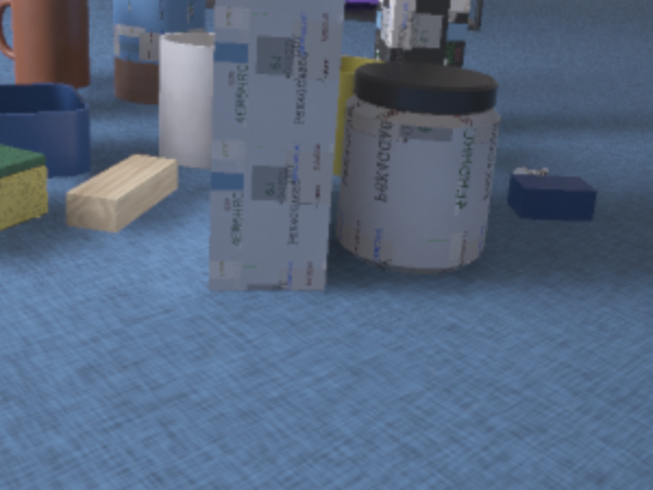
What's the distance to the jar at (416, 166) from the camera position?
A: 40 cm
B: 25 cm
A
What's the distance to the box at (277, 57) from the camera position?
A: 5 cm
B: 18 cm
C: 35 cm
D: 10 cm
C
What's the distance to the point at (466, 123) from the camera position?
A: 58 cm
B: 86 cm
C: 39 cm
D: 128 cm
C
What's the distance to the point at (416, 408) from the camera position?
A: 8 cm
B: 62 cm
C: 31 cm
D: 15 cm
C
What's the distance to the point at (9, 96) from the camera position?
A: 234 cm
B: 60 cm
C: 118 cm
B
What's the distance to the point at (645, 290) from the camera position?
A: 28 cm
B: 42 cm
C: 19 cm
B
Depth of the point at (360, 33) minus depth of the point at (166, 49)?
A: 45 cm
B: 24 cm
C: 84 cm
C
Give the depth of the point at (462, 216) relative to the camera.
A: 118 cm
B: 41 cm
C: 70 cm
D: 24 cm
B
